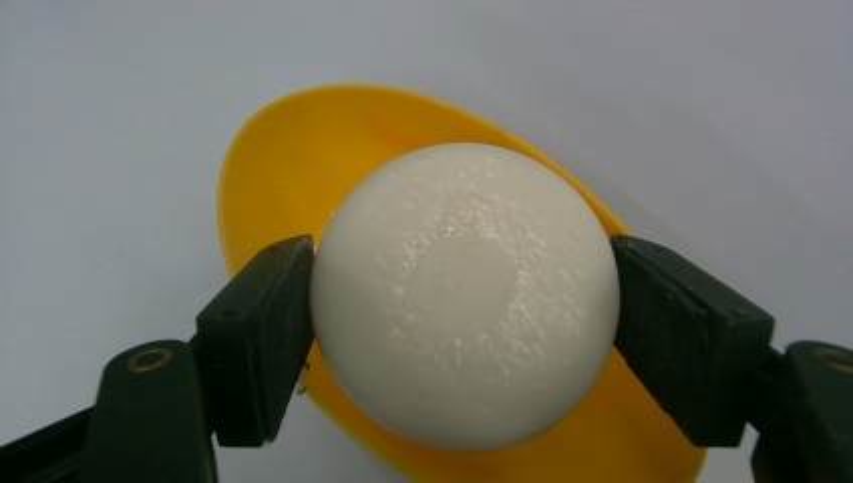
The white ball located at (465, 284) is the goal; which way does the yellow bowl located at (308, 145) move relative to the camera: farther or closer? closer
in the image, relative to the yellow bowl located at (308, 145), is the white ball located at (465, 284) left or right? right
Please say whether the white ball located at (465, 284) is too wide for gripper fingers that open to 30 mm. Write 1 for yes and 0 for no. 1
